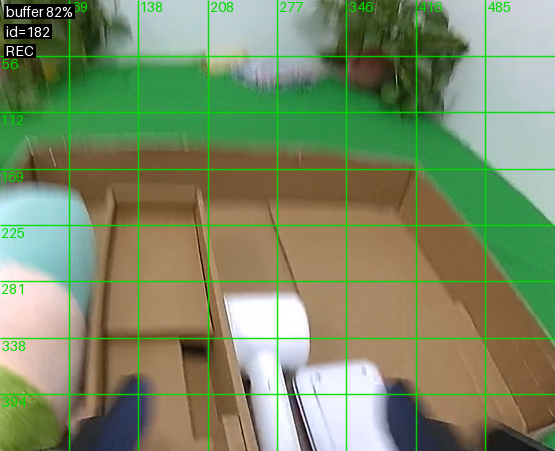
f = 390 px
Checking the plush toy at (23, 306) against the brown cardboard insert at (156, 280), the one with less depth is the plush toy.
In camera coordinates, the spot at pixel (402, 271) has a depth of 15.9in.
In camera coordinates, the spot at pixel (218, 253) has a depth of 15.0in.
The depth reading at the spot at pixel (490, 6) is 31.6in.
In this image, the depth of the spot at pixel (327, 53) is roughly 45.9in.
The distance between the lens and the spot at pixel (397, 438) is 3.6in.
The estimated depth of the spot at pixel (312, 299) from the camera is 13.8in.
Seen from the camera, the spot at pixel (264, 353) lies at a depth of 9.3in.
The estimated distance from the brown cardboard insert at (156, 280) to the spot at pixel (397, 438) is 8.3in.
